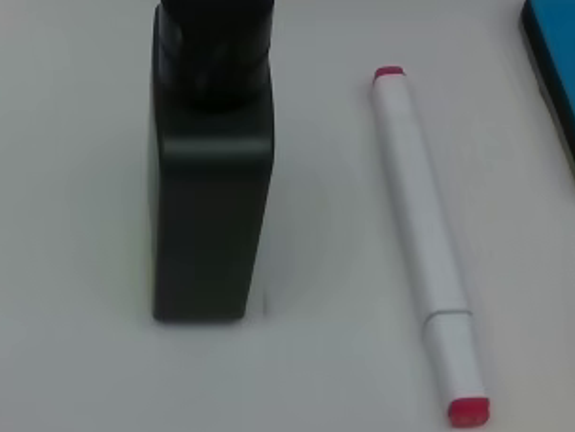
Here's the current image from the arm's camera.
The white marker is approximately 17 mm in width.
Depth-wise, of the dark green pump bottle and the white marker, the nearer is the dark green pump bottle.
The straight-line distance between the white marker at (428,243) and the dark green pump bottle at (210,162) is 125 mm.
